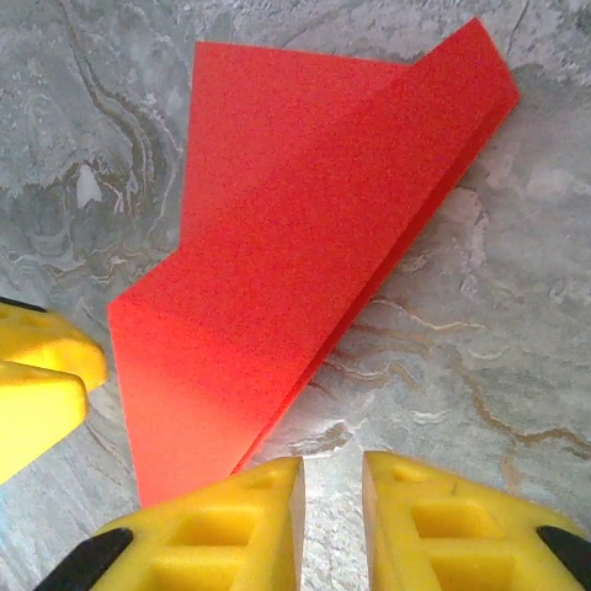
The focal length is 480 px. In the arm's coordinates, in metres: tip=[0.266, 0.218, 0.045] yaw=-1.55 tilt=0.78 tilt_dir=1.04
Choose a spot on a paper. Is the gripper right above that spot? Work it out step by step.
Paper: at (291, 245)
Spot straight below the gripper: (412, 435)
Gap right in the image: about -0.018 m
Gap up in the image: about 0.046 m
Image right, in the arm's axes = (cos(yaw), sin(yaw)) = (cos(-1.55), sin(-1.55)) = (0.021, -1.000)
Image up, in the arm's axes = (-sin(yaw), cos(yaw)) = (1.000, 0.021)
Move = gap right * image right + gap up * image up = -0.018 * (0.021, -1.000) + 0.046 * (1.000, 0.021) = (0.046, 0.019) m
Target = tip + move = (0.266, 0.218) + (0.046, 0.019) = (0.312, 0.237) m
Distance to move = sqrt(0.046^2 + 0.019^2) = 0.050 m
Lined up (within 0.02 m)? 0.050 >= 0.02, so no
